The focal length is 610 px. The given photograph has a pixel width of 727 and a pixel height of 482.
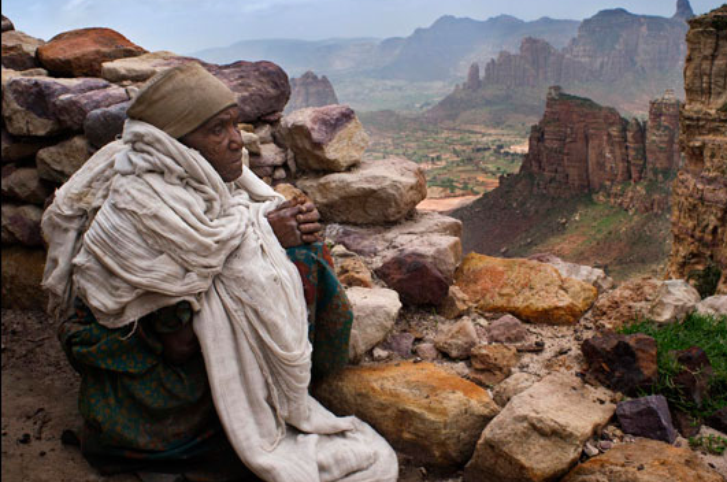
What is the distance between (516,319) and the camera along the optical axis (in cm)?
331

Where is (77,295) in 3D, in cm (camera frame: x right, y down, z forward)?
(-105, 20, 228)

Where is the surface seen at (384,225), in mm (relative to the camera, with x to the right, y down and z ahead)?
(136, -104, 4037)

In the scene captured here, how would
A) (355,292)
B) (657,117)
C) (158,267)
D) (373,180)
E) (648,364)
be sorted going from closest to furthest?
1. (158,267)
2. (648,364)
3. (355,292)
4. (373,180)
5. (657,117)

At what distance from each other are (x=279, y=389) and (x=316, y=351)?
14.2 inches

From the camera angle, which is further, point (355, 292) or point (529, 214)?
point (529, 214)

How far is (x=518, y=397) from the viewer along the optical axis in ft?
7.98

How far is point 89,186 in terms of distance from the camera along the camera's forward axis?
2.34 m

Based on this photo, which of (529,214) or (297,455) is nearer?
(297,455)

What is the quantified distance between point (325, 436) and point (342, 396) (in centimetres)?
33

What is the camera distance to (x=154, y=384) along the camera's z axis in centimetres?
224

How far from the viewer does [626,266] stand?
3249cm

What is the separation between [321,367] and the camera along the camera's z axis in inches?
105

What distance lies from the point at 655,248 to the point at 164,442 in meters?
36.8

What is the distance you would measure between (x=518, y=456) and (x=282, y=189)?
7.03 ft

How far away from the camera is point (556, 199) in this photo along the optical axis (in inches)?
1890

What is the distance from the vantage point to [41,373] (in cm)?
343

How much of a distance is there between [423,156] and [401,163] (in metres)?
56.5

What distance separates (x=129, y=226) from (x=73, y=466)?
110 cm

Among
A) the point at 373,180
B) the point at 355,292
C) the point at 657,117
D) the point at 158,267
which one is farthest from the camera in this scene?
the point at 657,117

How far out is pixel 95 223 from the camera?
209 centimetres

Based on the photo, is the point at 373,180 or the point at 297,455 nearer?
the point at 297,455

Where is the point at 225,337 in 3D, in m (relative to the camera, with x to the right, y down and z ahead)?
(-0.48, 0.34, 2.15)
